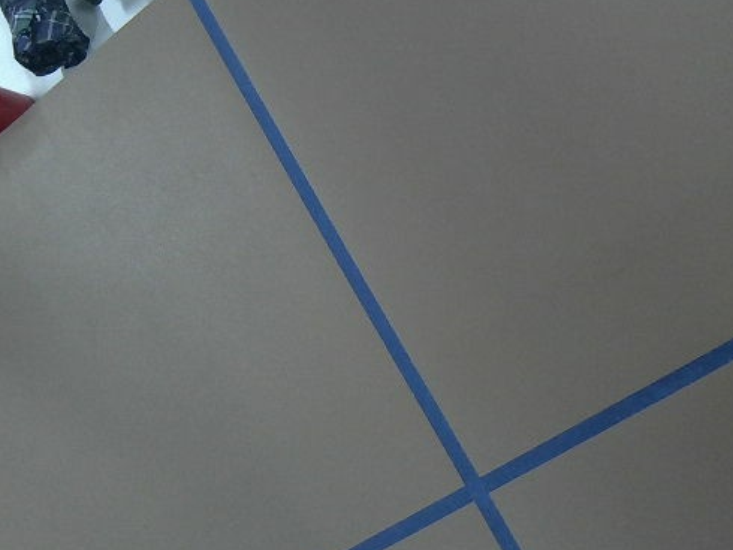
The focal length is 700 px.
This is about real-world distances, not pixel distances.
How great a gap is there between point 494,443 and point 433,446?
0.038 meters

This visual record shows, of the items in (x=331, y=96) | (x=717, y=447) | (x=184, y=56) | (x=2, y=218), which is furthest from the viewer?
(x=2, y=218)

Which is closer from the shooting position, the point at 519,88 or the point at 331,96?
the point at 519,88

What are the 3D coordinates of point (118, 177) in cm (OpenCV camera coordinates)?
(-18.0, -7.2, 51.5)

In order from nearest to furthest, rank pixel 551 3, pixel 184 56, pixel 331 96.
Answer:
1. pixel 551 3
2. pixel 331 96
3. pixel 184 56

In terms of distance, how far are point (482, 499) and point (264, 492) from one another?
0.482ft

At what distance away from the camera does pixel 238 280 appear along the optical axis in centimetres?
47.8

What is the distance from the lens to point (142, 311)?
0.505 metres

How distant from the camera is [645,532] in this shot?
383 mm

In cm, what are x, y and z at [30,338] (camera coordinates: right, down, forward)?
(-25.5, 4.8, 54.2)

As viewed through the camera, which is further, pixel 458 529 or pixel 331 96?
pixel 331 96

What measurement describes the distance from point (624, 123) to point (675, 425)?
0.171 metres

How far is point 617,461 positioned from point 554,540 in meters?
0.060

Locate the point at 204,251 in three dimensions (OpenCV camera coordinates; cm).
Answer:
(-11.2, -1.6, 48.8)

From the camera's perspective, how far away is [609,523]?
15.36 inches

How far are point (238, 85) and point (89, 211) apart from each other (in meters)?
0.151

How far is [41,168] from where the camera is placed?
541mm

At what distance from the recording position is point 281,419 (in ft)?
1.524

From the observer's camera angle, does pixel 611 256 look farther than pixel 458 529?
No

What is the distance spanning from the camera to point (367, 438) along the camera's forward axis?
44.3 cm

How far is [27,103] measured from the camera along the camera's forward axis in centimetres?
66.2

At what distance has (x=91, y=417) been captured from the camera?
0.520 meters

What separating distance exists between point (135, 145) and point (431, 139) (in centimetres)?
22.2
